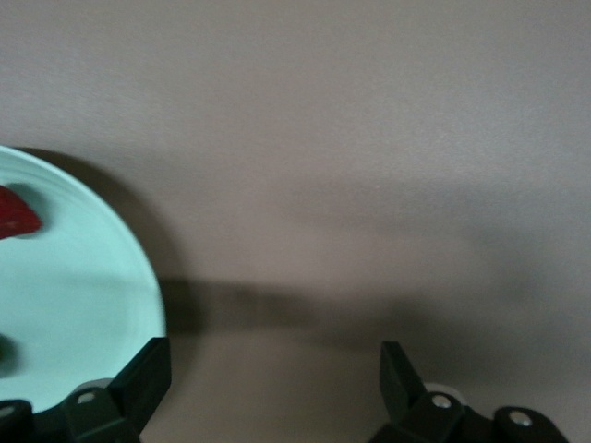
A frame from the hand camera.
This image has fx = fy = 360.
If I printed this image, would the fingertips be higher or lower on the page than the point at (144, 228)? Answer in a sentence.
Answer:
The fingertips are lower in the image.
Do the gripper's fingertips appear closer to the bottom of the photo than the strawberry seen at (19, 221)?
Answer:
Yes.
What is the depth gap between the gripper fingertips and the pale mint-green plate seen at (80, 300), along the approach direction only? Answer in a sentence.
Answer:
The axial distance from the jaws to the pale mint-green plate seen at (80, 300) is 4.8 cm.
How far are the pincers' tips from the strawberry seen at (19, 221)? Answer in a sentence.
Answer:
The strawberry seen at (19, 221) sits 15.6 cm from the gripper's fingertips.
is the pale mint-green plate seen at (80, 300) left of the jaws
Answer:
yes
